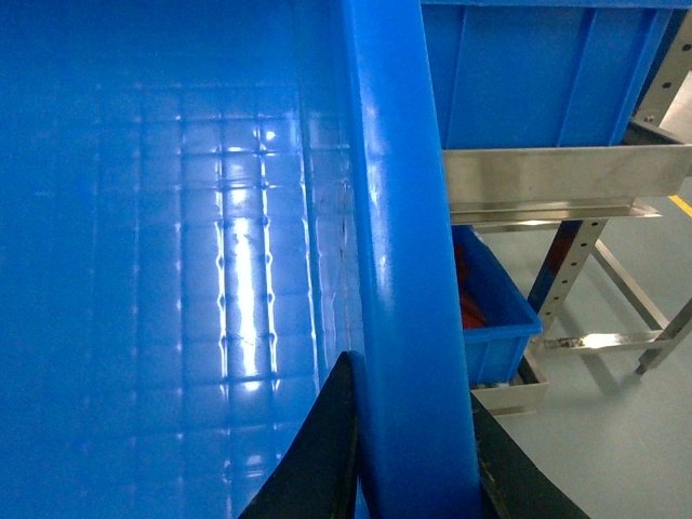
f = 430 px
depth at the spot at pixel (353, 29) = 8 centimeters
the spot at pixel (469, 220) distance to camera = 57 centimeters
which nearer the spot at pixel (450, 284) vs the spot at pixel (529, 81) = The spot at pixel (450, 284)
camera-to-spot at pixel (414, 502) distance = 7 centimeters
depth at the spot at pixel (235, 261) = 23 centimeters
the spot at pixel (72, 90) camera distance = 24 centimeters
